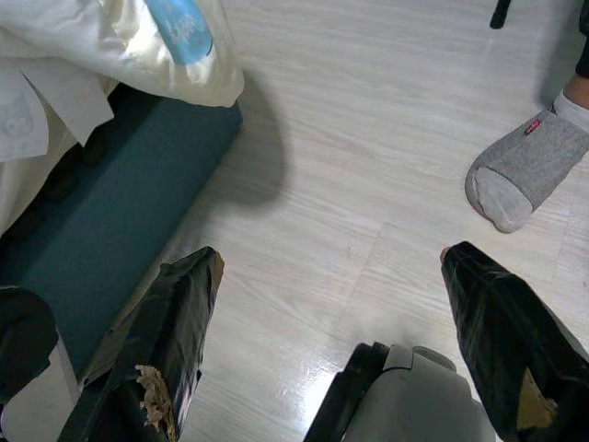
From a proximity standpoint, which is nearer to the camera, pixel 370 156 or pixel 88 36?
pixel 88 36

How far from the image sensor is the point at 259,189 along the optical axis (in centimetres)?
63.9

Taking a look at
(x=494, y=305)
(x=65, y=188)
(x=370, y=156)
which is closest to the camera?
(x=494, y=305)

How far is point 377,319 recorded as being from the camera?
1.694 ft

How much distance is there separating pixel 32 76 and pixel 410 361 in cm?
34.7

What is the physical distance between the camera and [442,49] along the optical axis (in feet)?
2.232

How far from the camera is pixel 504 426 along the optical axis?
2.83 inches

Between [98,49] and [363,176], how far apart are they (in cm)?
43.6

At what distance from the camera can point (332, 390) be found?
231 mm

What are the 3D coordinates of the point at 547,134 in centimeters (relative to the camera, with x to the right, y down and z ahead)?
(34.2, -11.0, 50.8)

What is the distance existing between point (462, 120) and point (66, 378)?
0.644 meters

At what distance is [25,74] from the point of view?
0.285 m

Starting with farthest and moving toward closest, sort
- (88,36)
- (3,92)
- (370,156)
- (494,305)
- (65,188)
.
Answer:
(370,156)
(65,188)
(3,92)
(88,36)
(494,305)

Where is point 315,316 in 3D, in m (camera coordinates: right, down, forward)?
(0.027, 0.145, 0.536)

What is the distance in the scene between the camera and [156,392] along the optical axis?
0.063m

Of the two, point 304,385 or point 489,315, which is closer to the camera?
point 489,315

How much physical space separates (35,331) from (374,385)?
28.5cm

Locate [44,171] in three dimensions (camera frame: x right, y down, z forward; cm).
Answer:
(-24.6, -4.3, 36.2)

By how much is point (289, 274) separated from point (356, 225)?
12.9cm

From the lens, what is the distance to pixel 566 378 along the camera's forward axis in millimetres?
58

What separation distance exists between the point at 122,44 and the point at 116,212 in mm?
260

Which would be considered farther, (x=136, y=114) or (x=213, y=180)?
(x=213, y=180)

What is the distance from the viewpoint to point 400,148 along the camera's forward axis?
2.020 ft
